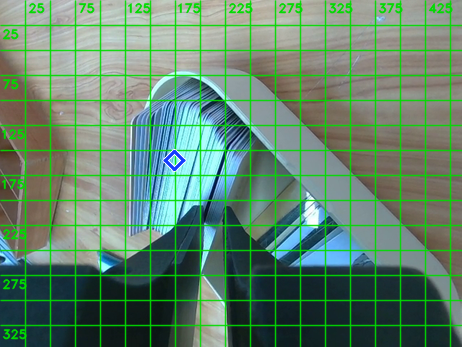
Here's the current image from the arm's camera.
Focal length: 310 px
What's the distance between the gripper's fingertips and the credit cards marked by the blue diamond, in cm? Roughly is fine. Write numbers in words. Three centimetres.
